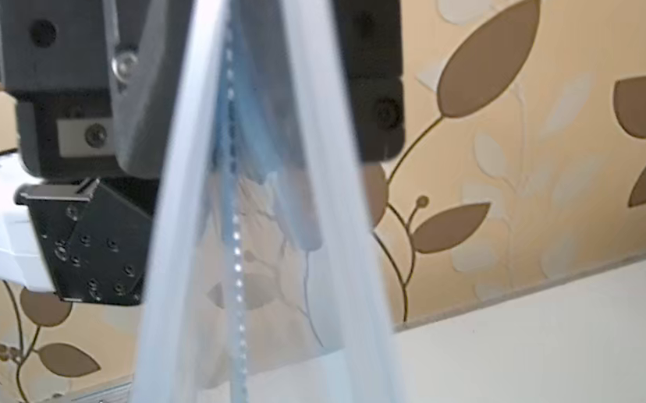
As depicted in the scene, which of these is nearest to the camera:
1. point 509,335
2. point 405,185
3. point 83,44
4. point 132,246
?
point 83,44

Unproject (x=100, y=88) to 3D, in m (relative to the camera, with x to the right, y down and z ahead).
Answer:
(-0.057, -0.027, 0.129)

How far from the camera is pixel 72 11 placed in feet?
0.41

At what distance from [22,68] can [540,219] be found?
74.4cm

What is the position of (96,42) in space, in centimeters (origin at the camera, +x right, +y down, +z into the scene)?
(-5.8, -3.7, 12.8)

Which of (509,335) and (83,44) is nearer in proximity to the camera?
(83,44)

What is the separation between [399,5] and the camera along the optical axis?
0.472 ft

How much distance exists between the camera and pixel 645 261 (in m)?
0.73

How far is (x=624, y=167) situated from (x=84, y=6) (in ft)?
2.55

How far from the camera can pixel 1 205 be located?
0.25 m

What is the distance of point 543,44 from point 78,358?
74.7cm

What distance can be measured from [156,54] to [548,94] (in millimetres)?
686

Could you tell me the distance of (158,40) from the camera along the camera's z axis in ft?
0.29

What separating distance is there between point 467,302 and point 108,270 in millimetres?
647

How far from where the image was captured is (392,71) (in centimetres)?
14.1

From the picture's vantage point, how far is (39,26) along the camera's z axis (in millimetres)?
126

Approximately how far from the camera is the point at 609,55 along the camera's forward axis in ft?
2.28

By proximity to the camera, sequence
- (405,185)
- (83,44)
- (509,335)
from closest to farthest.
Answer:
(83,44) < (509,335) < (405,185)

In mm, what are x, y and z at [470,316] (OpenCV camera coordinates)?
(187, 143, 713)

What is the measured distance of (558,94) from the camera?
70.3 centimetres

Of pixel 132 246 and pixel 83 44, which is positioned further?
pixel 132 246

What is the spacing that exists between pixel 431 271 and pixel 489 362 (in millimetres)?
161
